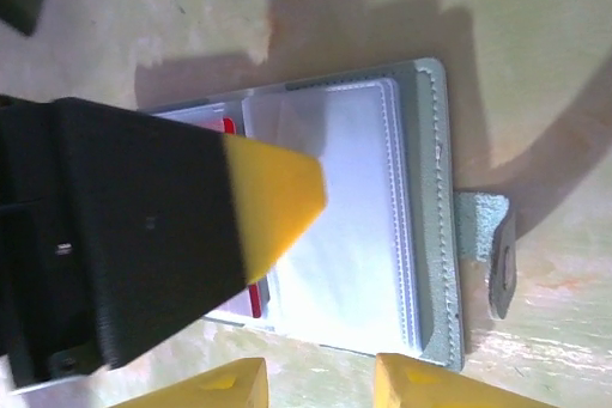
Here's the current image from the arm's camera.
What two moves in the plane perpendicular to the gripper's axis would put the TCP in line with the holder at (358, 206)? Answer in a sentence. The planar move that aligns the end effector with the holder at (358, 206) is 14 millimeters to the right and 2 millimeters up.
